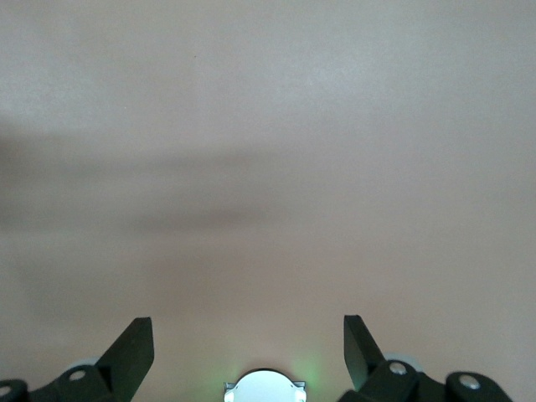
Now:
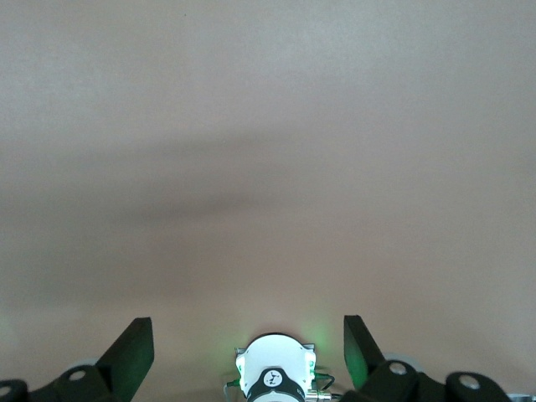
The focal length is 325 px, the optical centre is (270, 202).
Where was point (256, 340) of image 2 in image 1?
[246, 375]
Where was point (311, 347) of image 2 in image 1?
[301, 385]
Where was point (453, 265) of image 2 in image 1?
[446, 308]
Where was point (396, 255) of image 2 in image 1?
[390, 295]
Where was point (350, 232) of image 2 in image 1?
[345, 270]
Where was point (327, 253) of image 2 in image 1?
[322, 290]
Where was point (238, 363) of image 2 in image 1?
[226, 399]
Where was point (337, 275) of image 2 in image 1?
[331, 313]
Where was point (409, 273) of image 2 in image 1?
[403, 313]
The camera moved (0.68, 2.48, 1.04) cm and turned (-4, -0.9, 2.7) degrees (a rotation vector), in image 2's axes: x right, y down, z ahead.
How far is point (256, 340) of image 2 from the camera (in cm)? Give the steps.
Same point in image 1: (246, 375)
Lens distortion: small
Corrected for the turn = (246, 375) rotated by (4, 0.9, -2.7) degrees = (259, 348)
Shift in y = 348 - 340 = 8 px, too small to triangulate
Estimated depth ≈ 75.9 cm
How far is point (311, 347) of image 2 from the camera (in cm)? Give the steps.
Same point in image 1: (301, 385)
Lens distortion: small
Corrected for the turn = (301, 385) rotated by (4, 0.9, -2.7) degrees = (313, 355)
Shift in y = 355 - 347 = 8 px, too small to triangulate
Estimated depth ≈ 76.8 cm
